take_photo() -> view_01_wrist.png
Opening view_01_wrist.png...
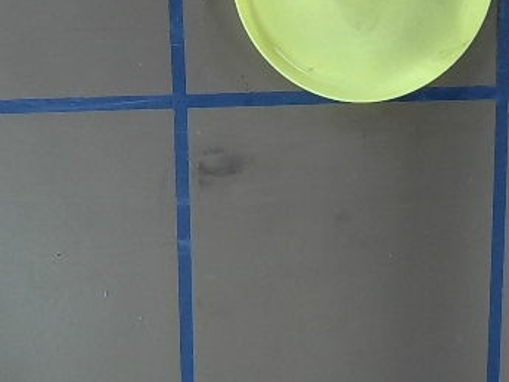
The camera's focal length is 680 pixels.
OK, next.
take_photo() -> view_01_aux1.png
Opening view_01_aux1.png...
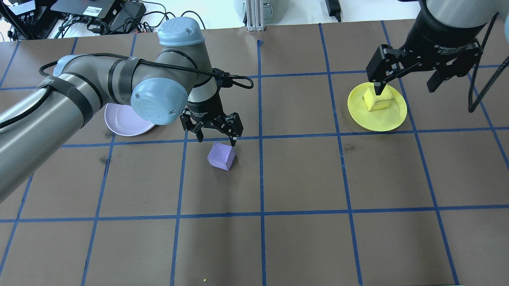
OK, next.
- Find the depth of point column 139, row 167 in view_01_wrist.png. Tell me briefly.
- Somewhere near 49.8 cm.
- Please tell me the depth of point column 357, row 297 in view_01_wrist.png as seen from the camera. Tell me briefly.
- Around 52.6 cm.
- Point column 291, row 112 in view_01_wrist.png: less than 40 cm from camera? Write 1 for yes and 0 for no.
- 0
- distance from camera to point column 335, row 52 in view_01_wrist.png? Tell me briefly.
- 49.9 cm.
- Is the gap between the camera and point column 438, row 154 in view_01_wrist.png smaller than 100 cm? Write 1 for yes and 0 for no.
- 1
